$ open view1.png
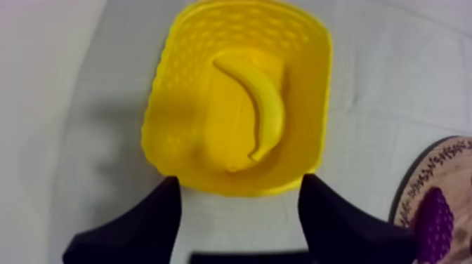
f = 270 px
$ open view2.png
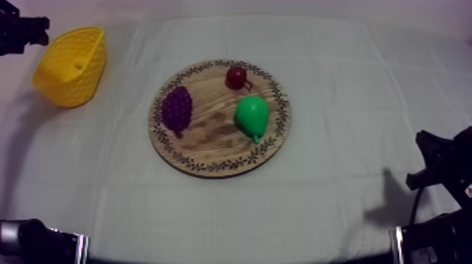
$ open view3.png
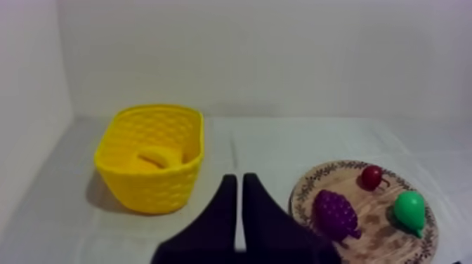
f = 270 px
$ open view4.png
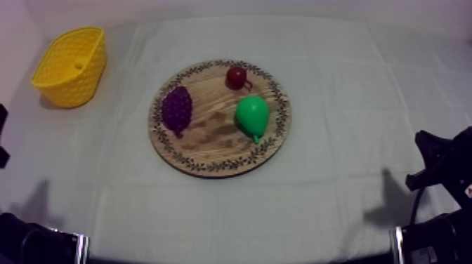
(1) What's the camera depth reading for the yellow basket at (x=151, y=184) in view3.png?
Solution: Somewhere near 409 millimeters.
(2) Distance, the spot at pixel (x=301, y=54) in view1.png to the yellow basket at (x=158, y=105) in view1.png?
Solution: Around 204 millimeters, point to point.
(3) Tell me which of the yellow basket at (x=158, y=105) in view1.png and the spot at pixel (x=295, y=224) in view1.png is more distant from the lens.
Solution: That's the spot at pixel (x=295, y=224) in view1.png.
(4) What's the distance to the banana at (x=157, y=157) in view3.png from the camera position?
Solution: Looks like 602 millimeters.
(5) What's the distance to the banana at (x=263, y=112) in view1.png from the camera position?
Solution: 394 millimeters.
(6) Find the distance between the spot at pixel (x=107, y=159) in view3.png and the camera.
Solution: It's roughly 473 millimeters from the lens.
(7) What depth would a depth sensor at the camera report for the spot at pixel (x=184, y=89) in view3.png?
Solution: I'd estimate 733 millimeters.
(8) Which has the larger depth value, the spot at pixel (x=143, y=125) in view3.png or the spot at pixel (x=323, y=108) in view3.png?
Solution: The spot at pixel (x=323, y=108) in view3.png, by depth.
